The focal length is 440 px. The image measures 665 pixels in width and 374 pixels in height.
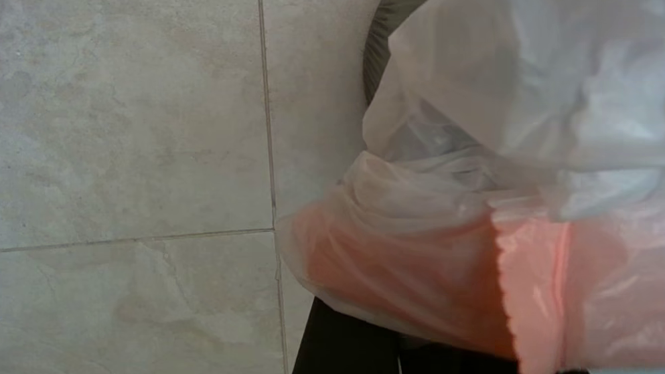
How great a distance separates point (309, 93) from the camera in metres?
0.338

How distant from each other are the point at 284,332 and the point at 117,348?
5.35 inches

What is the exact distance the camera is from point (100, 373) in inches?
14.61

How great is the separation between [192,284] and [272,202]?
0.311ft

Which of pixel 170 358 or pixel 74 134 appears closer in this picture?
pixel 74 134

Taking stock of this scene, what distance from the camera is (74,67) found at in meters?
0.317

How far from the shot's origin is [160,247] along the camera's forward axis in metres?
0.351

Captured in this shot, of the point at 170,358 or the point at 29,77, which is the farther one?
the point at 170,358

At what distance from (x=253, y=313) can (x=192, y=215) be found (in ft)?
0.327

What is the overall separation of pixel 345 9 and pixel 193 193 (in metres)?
0.182

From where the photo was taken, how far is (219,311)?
0.371 meters

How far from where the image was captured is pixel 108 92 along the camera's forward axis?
0.322 m

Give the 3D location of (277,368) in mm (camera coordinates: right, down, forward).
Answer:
(-50, 164, 393)

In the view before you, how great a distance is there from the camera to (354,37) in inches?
13.20

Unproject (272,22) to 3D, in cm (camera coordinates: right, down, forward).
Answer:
(-4.4, -12.0, 32.6)

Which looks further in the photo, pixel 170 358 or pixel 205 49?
pixel 170 358

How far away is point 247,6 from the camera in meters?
0.323

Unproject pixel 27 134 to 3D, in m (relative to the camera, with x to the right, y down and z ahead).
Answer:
(-0.214, -0.036, 0.322)

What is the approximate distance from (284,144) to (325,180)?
0.142 ft

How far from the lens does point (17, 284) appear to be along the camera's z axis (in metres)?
0.345

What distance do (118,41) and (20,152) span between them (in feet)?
0.345
